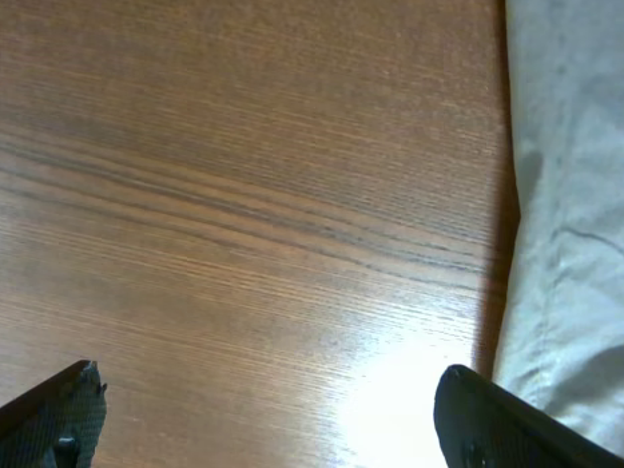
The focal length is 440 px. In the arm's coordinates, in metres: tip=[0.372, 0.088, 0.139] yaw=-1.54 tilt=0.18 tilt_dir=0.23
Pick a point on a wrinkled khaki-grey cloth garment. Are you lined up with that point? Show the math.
Wrinkled khaki-grey cloth garment: pixel (607, 187)
Spot straight below the gripper: (279, 222)
Error right in the image ≈ 0.167 m
Error up in the image ≈ 0.023 m
Image right, in the arm's axes = (cos(yaw), sin(yaw)) = (cos(-1.54), sin(-1.54)) = (0.031, -1.000)
Image up, in the arm's axes = (-sin(yaw), cos(yaw)) = (1.000, 0.031)
Move = error right × image right + error up × image up = 0.167 × (0.031, -1.000) + 0.023 × (1.000, 0.031) = (0.028, -0.166) m
Goal = tip + move = (0.372, 0.088) + (0.028, -0.166) = (0.400, -0.078) m
Length of the move = √(0.028² + (-0.166)²) = 0.168 m
Lined up (within 0.02 m)? 0.168 ≥ 0.02, so no
